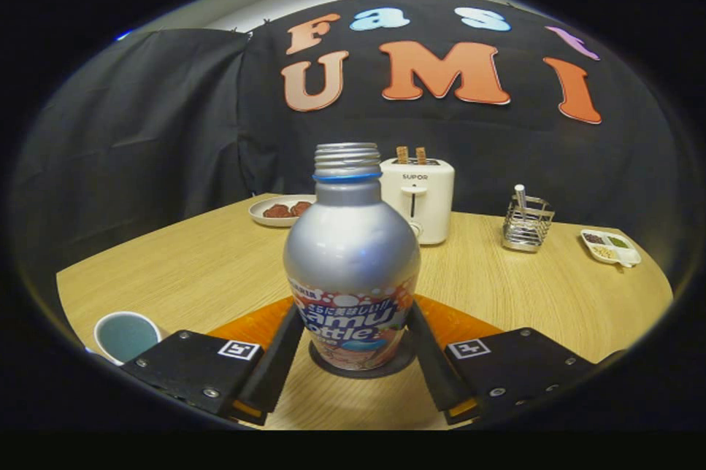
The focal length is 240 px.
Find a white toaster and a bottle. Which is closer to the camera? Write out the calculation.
White toaster: pixel (415, 184), depth: about 37.8 cm
Bottle: pixel (350, 248), depth: about 9.2 cm
Compare the depths: 9.2 < 37.8
Answer: bottle
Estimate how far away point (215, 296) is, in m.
0.275
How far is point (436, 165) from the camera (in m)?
0.397
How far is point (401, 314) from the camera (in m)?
0.113
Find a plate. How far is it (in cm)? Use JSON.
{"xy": [279, 222], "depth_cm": 51.9}
